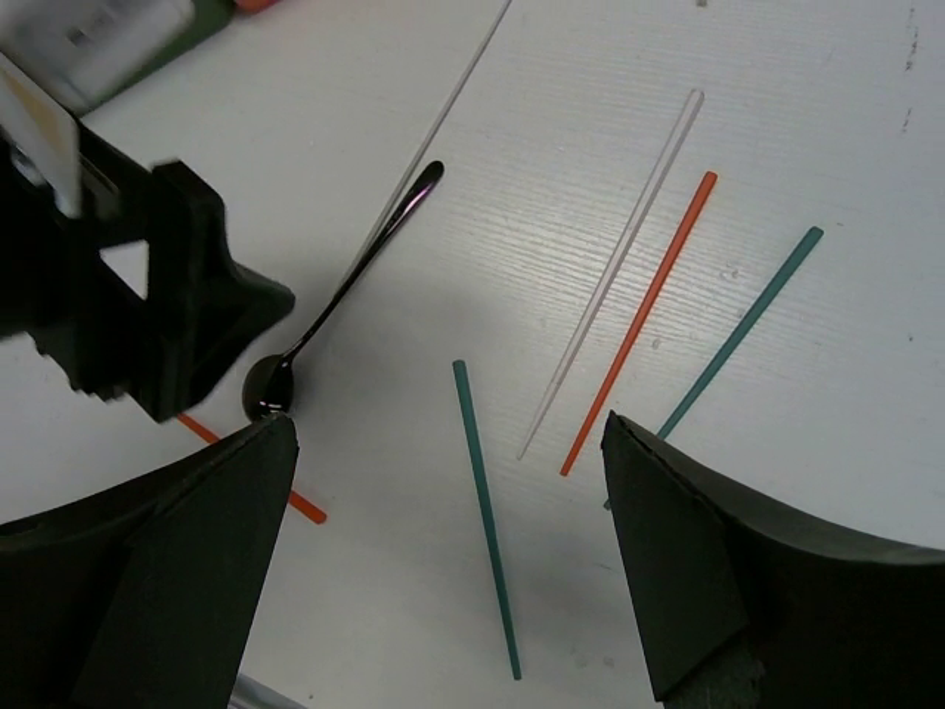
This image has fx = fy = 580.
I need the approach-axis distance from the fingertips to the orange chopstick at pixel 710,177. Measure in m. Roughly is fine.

0.20

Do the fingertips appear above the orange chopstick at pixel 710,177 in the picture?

no

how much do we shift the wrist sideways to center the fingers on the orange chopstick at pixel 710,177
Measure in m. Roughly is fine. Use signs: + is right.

+0.14

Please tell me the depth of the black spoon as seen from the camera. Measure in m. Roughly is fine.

0.37

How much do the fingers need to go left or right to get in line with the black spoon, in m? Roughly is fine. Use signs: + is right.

-0.13

